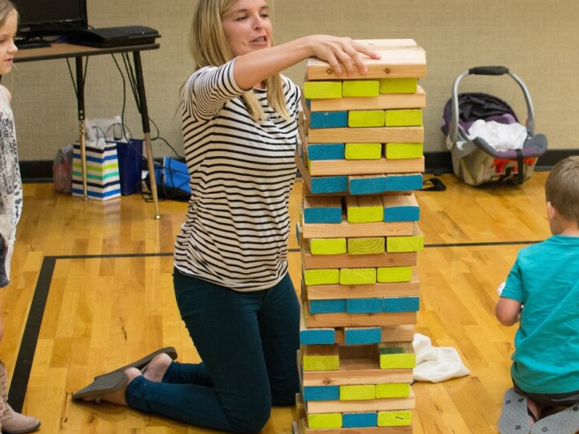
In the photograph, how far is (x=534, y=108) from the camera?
5623 millimetres

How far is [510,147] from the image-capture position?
16.9ft

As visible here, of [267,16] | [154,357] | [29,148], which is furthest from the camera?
[29,148]

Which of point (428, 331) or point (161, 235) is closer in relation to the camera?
point (428, 331)

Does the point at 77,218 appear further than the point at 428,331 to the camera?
Yes

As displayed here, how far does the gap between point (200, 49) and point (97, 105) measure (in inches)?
117

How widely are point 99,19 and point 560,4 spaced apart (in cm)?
246

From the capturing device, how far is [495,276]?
157 inches

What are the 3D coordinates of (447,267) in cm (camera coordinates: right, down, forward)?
(64, 20, 410)

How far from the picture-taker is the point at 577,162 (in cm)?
272

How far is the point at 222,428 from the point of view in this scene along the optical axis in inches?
112

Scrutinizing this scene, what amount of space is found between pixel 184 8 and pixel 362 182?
3219 millimetres

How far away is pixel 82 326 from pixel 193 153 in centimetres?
120

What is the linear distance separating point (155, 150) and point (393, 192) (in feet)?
10.8

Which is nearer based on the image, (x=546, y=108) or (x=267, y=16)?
(x=267, y=16)

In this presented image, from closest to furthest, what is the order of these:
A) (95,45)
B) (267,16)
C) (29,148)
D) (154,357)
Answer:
(267,16)
(154,357)
(95,45)
(29,148)

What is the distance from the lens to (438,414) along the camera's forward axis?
2.95 m

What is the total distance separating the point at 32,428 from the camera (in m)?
2.86

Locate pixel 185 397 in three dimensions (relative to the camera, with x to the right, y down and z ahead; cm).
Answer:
(-29, 51, 287)

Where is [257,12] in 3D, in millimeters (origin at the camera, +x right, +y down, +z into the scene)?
(-80, -514, 2543)

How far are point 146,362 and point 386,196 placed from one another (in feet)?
3.61

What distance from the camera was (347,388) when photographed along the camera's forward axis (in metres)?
2.49

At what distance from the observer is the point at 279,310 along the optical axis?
2845mm
